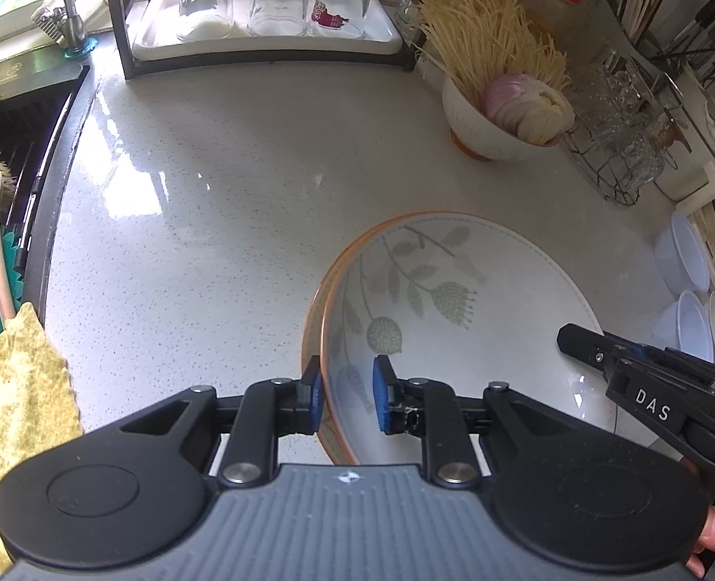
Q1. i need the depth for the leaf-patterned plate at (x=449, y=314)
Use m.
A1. 0.203 m

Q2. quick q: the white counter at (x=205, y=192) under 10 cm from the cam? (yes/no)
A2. no

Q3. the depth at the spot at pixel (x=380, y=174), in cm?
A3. 27.7 cm

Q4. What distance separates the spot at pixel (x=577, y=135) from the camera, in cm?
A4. 36.5 cm

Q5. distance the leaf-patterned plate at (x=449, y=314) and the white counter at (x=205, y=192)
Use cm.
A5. 18.0 cm

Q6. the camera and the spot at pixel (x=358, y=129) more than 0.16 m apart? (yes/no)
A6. yes

